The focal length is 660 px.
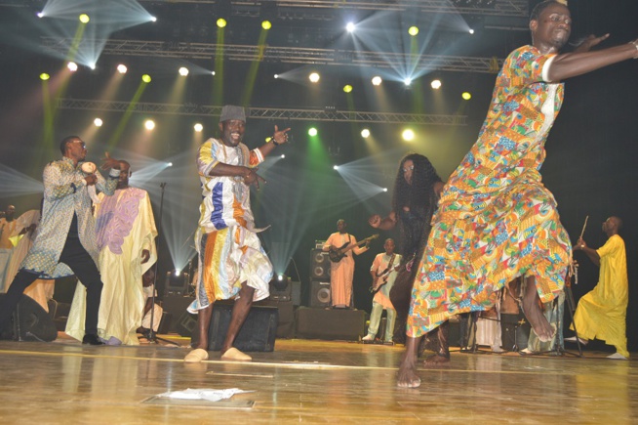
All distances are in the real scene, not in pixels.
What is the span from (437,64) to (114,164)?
28.5 ft

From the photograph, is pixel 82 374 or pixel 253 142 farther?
pixel 253 142

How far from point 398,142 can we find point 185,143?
482cm

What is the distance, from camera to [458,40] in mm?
12867

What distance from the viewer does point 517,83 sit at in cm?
303

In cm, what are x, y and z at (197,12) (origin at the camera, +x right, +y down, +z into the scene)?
(-230, -379, 1244)

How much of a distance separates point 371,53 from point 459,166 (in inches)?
399

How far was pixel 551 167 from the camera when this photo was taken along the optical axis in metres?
12.1

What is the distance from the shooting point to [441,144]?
48.2ft

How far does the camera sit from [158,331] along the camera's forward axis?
9664mm

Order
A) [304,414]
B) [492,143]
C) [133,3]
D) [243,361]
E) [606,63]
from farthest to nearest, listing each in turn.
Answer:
[133,3] → [243,361] → [492,143] → [606,63] → [304,414]

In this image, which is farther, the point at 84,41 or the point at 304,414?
the point at 84,41

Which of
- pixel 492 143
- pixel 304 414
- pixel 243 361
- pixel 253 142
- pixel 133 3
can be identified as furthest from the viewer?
pixel 253 142

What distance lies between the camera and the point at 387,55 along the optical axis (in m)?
13.0

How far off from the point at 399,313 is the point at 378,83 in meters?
8.77

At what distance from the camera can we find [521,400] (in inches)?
101

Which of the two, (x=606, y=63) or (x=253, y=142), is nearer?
(x=606, y=63)

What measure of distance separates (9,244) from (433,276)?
8.57 m

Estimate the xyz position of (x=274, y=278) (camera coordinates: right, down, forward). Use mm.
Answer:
(-799, 1194, 11805)

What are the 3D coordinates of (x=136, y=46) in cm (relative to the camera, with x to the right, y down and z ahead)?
(-366, -332, 1313)

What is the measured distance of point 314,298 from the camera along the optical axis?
1252 cm

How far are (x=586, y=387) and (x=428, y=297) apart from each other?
96 cm

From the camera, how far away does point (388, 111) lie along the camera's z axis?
14.2 meters
